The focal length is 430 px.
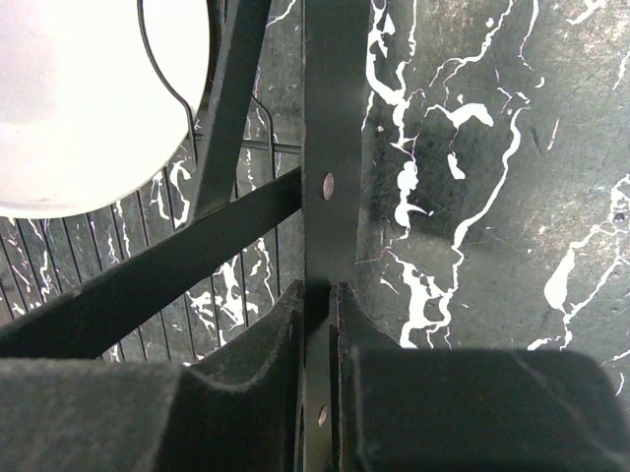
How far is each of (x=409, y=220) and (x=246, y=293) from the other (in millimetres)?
101

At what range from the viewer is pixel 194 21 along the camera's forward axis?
0.176 m

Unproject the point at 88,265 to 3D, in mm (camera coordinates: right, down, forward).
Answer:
(-141, 18, 274)

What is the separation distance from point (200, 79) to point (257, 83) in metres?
0.024

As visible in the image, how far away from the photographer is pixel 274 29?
0.558ft

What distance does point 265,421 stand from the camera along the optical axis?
51 millimetres

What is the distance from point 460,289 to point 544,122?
77 mm

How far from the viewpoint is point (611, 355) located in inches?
6.69

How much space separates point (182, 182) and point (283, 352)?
157mm

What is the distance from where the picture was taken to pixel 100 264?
0.269 m

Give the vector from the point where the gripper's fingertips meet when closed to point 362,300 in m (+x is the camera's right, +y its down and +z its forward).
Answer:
(0.022, 0.012, 0.057)

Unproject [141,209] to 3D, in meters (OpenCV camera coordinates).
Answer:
(-0.094, -0.014, 0.237)

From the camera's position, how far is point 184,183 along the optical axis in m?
0.219

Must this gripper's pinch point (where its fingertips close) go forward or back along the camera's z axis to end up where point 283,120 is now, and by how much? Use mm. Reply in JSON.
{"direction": "forward", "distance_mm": 36}

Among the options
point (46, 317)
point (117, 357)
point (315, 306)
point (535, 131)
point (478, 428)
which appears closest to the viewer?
point (478, 428)

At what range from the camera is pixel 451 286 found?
0.186 m

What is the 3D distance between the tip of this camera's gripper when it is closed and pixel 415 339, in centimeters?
7.9

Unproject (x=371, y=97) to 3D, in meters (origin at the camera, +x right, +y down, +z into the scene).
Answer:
(0.022, -0.054, 0.166)

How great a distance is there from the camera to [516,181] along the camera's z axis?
158mm

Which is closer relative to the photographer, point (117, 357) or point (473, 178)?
point (473, 178)

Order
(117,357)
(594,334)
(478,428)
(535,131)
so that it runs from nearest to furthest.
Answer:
(478,428) → (535,131) → (594,334) → (117,357)

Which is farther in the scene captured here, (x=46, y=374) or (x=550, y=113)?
(x=550, y=113)

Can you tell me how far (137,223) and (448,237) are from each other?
0.168m

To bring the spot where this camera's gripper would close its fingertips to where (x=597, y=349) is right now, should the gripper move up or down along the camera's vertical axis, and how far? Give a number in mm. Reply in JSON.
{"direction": "down", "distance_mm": 29}

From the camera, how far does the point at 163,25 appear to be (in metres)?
0.183

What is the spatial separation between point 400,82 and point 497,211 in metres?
0.063

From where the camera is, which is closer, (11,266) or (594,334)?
(594,334)
